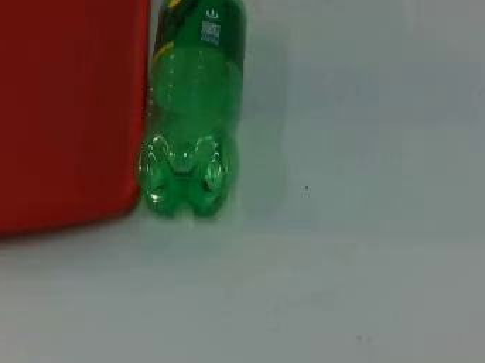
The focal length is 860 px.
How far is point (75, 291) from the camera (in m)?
0.485
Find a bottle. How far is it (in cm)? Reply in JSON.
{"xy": [190, 157], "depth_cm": 48.1}
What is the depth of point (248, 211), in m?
0.518
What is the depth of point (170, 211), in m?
0.509
